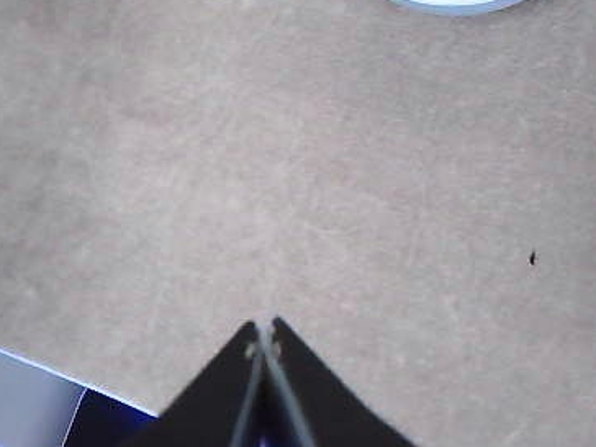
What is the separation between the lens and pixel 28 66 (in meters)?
0.417

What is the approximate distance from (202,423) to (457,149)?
287 mm

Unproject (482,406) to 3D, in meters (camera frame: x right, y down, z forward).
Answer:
(0.083, 0.082, 0.341)

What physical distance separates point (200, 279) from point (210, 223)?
1.15 inches

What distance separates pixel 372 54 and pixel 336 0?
0.036 metres

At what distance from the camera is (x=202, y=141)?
388 mm

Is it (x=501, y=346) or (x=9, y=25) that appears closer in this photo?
(x=501, y=346)

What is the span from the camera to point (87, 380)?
382 mm

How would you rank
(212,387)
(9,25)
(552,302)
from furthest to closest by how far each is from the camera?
(9,25), (552,302), (212,387)

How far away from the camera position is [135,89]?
15.78 inches

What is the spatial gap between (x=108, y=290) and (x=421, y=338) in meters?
0.163

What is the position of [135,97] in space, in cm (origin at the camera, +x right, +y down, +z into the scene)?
(-9.0, -6.9, 40.0)

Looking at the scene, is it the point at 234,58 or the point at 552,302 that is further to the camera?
the point at 234,58

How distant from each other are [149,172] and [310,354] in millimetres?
290

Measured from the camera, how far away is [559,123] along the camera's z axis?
13.79 inches

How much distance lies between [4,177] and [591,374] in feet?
1.042

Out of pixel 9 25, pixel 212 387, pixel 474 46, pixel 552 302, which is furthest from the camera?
pixel 9 25

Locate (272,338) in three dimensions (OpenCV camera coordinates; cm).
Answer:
(-0.4, 1.9, 12.3)

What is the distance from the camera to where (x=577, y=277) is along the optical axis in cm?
33.9

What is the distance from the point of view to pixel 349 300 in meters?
0.360

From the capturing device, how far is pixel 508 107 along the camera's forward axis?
35.6 centimetres

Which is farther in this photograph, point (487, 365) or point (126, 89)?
point (126, 89)

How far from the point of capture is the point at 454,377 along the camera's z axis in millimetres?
345
